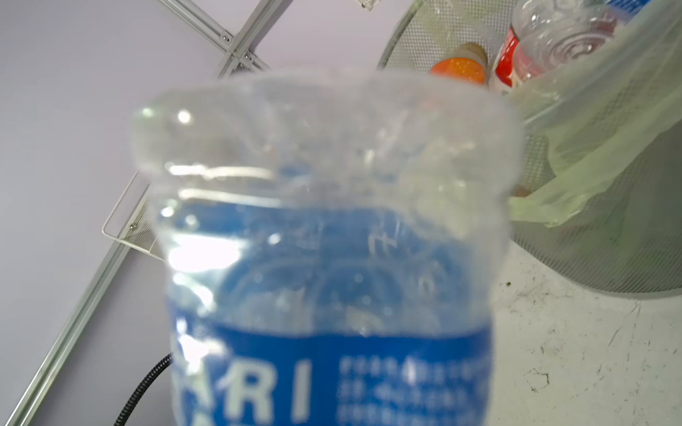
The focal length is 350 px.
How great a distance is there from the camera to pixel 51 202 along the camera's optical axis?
61.4 cm

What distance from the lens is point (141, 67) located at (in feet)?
2.339

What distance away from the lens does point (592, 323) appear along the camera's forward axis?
36.9 cm

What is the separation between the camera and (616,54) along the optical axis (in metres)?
0.157

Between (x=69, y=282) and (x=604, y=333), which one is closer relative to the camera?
(x=604, y=333)

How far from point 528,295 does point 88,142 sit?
2.557ft

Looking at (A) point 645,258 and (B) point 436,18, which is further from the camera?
(B) point 436,18

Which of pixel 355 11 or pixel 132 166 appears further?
pixel 132 166

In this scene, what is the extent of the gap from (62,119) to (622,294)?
2.905 ft

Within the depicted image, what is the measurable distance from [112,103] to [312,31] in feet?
1.401

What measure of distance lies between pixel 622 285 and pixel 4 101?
0.926 metres

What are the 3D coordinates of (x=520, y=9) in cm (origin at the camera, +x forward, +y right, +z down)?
(26.5, 13.6, -14.5)

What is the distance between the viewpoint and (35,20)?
24.34 inches

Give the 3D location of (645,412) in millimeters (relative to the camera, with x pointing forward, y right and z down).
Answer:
(312, 260, 159)

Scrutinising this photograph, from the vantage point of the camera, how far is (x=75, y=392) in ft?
2.040

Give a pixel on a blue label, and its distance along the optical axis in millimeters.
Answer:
(324, 408), 61 millimeters

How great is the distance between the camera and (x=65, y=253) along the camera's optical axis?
62.1 centimetres

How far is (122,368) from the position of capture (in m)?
0.663
